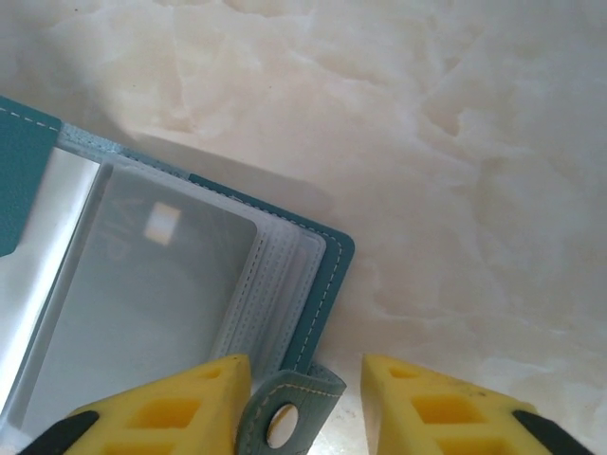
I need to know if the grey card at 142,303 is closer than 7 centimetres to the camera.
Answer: no
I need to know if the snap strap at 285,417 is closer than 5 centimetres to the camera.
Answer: no
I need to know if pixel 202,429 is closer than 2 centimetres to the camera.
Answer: no
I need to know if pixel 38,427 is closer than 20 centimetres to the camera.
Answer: yes
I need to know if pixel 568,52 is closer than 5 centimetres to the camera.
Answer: no
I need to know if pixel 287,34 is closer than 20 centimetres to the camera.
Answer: yes
